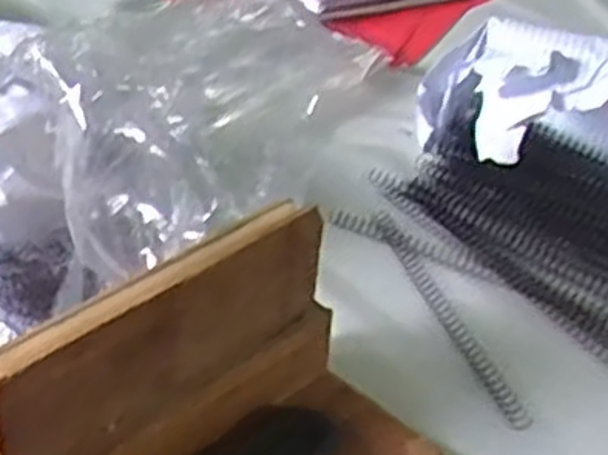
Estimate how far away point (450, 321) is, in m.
0.624
